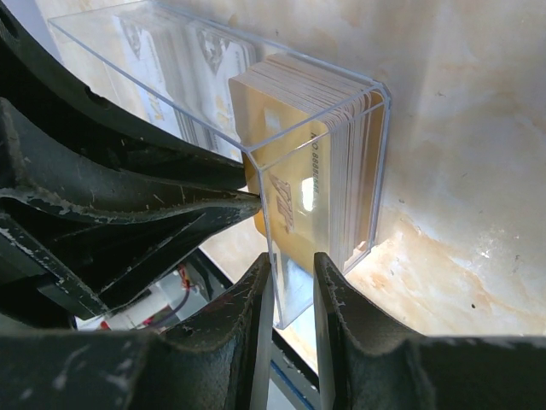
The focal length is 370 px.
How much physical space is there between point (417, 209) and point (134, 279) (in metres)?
0.121

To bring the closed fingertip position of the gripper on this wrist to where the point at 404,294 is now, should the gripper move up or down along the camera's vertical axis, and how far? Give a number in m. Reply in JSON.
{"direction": "down", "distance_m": 0.024}

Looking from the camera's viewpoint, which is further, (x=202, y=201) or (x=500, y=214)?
(x=202, y=201)

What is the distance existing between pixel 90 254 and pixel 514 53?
15.1cm

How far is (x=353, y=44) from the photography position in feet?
0.440

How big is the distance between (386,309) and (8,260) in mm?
174

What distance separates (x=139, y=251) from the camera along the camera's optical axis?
0.149m

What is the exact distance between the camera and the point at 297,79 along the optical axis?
0.140 metres

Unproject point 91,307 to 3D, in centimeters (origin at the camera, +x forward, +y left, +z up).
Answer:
(14.2, 6.7, -3.8)

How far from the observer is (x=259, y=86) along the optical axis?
0.139m

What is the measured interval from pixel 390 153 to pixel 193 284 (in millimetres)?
488

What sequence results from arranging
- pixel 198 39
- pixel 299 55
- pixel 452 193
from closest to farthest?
pixel 452 193 < pixel 299 55 < pixel 198 39

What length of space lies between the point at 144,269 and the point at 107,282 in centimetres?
1.9

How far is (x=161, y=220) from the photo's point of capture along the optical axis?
0.147 metres

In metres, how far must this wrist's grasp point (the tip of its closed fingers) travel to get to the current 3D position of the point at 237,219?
0.040

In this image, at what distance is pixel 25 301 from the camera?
0.416 feet

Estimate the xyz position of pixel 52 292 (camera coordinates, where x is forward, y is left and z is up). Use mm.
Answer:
(119, 68, -27)

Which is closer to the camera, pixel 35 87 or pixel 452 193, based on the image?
pixel 35 87

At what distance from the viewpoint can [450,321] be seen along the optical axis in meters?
0.165

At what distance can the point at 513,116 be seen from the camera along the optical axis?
0.100 metres

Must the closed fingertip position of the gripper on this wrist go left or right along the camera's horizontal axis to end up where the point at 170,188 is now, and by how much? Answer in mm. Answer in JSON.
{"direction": "left", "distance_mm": 45}

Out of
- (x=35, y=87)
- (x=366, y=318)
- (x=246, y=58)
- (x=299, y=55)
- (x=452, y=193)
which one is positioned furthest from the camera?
(x=246, y=58)

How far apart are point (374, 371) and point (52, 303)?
5.20 inches

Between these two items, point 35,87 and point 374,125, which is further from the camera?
point 374,125

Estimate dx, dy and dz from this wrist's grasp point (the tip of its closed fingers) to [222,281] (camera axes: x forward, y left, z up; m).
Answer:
(0.339, 0.074, -0.078)

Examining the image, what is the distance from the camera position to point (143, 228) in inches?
5.76

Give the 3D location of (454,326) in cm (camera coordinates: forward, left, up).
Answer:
(16.5, -8.5, -5.7)
